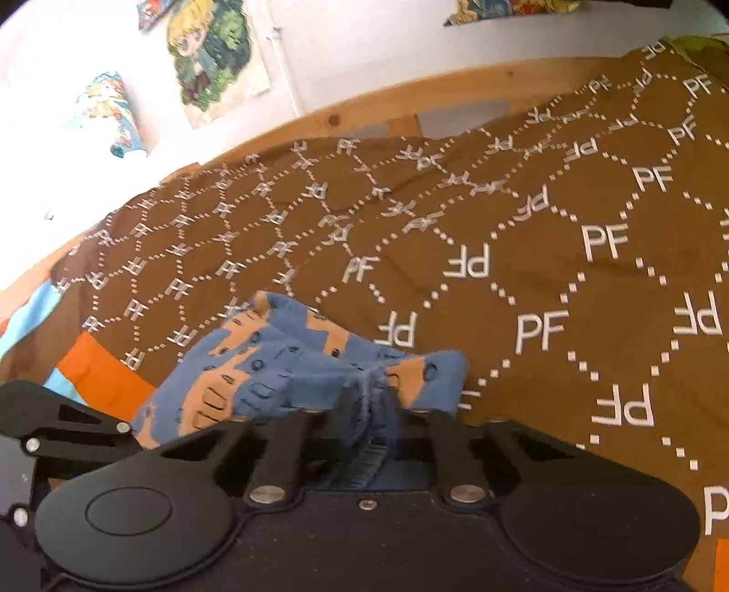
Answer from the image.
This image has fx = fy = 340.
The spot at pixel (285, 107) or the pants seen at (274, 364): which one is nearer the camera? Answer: the pants seen at (274, 364)
